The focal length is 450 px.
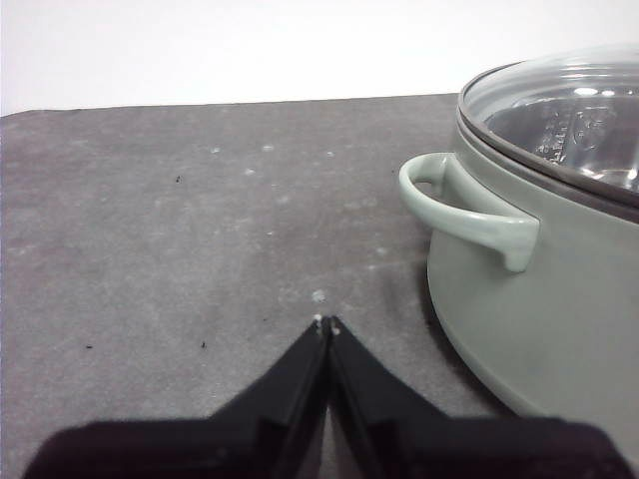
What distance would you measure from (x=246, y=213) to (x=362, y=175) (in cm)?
14.1

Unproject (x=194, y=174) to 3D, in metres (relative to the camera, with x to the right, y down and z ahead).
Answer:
(-0.148, -0.074, 0.506)

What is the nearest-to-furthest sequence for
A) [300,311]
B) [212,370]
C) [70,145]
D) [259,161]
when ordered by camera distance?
1. [212,370]
2. [300,311]
3. [259,161]
4. [70,145]

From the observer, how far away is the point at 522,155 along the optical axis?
17.9 centimetres

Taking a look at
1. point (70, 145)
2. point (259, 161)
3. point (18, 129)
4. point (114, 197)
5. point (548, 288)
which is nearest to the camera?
point (548, 288)

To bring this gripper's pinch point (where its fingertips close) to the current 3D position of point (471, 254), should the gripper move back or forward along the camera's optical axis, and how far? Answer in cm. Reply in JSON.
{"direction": "forward", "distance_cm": 7.9}

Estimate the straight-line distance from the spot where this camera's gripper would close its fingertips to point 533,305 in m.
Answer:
0.101

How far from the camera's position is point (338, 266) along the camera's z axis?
1.164 ft

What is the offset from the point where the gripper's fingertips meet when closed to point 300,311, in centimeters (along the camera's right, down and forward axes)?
(-1.9, 2.3, 18.1)

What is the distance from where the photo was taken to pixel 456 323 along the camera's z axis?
24.0cm

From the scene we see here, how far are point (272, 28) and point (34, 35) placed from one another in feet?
1.125

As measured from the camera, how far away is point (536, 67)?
29.1 cm

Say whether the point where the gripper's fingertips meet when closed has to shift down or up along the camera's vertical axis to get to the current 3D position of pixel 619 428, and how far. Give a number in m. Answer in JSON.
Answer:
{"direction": "down", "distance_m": 0.046}

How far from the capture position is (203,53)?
2.253 feet

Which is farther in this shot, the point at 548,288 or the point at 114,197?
the point at 114,197

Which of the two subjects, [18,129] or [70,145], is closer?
[70,145]

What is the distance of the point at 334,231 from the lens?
0.399 m

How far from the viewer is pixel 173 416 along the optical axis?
24.6cm

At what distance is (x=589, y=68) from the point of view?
299mm

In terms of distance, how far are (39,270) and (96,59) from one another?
452 mm

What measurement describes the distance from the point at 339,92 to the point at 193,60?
0.231 metres

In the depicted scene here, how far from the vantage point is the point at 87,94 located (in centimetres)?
70.7

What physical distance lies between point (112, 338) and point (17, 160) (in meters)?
0.382

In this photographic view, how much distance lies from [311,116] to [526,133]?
1.363 feet

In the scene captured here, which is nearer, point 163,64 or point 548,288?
point 548,288

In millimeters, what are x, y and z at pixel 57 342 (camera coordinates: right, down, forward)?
(-173, 66, 293)

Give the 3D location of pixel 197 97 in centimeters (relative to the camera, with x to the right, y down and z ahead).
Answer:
(-20.6, -22.7, 72.2)
